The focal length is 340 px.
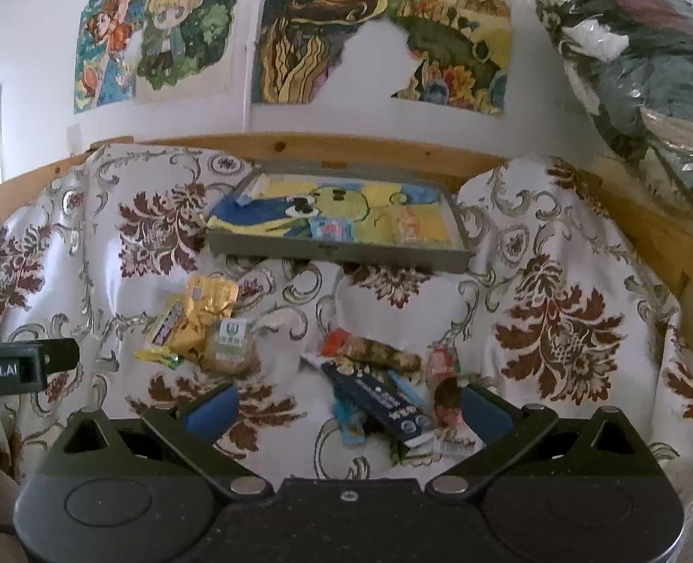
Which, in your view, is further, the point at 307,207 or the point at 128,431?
the point at 307,207

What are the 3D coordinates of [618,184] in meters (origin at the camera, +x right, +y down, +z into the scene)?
(0.538, -0.205, 0.505)

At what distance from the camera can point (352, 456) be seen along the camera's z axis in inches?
9.81

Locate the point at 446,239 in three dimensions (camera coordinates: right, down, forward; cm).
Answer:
(15.3, -6.6, 50.7)

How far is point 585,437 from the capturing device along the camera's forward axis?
0.197 ft

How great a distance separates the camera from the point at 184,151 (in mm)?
537

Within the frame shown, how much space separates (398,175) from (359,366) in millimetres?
420

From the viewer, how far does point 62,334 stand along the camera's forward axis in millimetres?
310

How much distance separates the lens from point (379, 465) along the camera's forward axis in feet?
0.79

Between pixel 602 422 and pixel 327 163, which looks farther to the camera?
pixel 327 163

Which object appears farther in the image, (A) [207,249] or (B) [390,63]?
(B) [390,63]

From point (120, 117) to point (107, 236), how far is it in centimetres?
50.5

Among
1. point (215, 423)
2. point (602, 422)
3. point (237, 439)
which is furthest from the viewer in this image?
point (237, 439)

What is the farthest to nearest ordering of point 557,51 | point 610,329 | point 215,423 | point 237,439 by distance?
point 557,51
point 610,329
point 237,439
point 215,423

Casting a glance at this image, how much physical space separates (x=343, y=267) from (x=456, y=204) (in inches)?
9.59

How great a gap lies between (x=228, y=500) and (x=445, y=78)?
755mm

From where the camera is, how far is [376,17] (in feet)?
1.81

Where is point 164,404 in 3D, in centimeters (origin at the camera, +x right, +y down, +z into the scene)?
(-17.2, 11.3, 27.5)

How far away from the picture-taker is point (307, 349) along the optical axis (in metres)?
0.38

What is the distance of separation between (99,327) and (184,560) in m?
0.41

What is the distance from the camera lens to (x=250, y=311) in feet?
1.26

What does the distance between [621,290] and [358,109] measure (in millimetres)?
579

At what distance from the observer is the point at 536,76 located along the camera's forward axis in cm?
56.8
